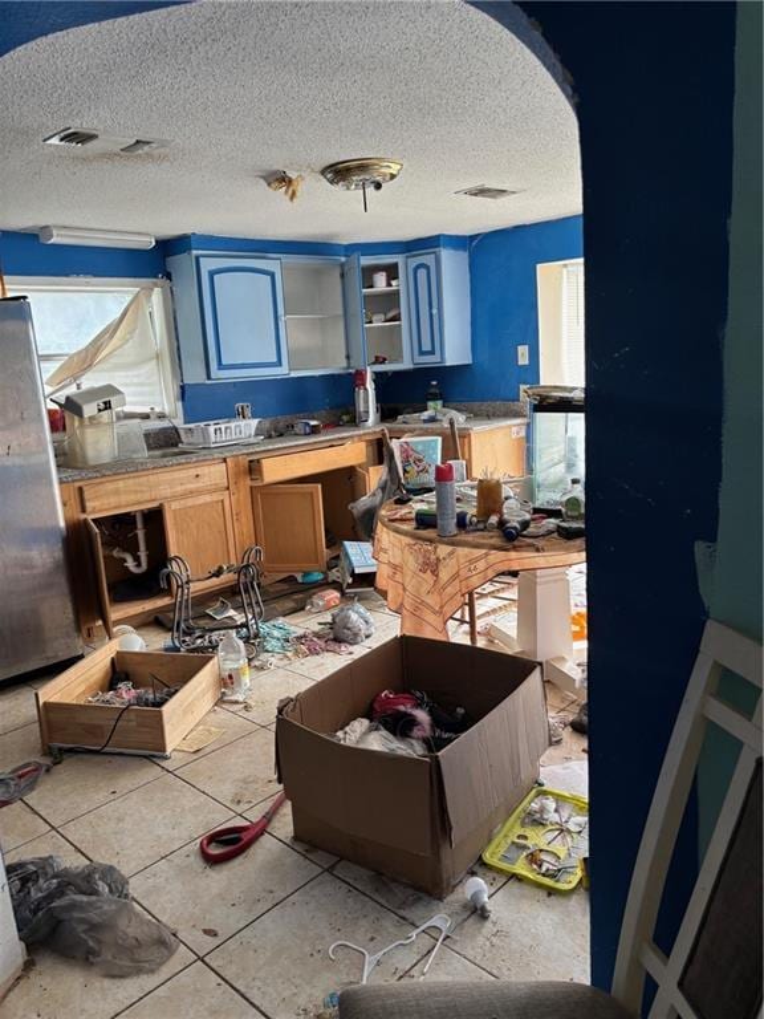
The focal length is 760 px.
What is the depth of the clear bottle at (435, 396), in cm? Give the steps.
Edge pixels: (434, 379), (434, 413)
Physical size ≈ 24.9 cm
Size in pixels = 413 − 379 = 34 px
Distance = focal length × physical size ÷ size in pixels = 760 × 24.9 ÷ 34 = 556.6 cm
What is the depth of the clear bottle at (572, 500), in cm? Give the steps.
Edge pixels: (574, 478), (574, 522)
Physical size ≈ 14.8 cm
Size in pixels = 522 − 478 = 44 px
Distance = focal length × physical size ÷ size in pixels = 760 × 14.8 ÷ 44 = 255.6 cm
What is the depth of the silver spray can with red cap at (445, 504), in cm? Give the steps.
Edge pixels: (444, 462), (447, 537)
Physical size ≈ 24.5 cm
Size in pixels = √((447 − 444)² + (537 − 462)²) = 75 px
Distance = focal length × physical size ÷ size in pixels = 760 × 24.5 ÷ 75 = 248.3 cm
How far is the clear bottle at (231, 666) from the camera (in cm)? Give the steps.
Edge pixels: (230, 631), (237, 702)
Physical size ≈ 30.4 cm
Size in pixels = √((237 − 230)² + (702 − 631)²) = 71 px
Distance = focal length × physical size ÷ size in pixels = 760 × 30.4 ÷ 71 = 325.4 cm
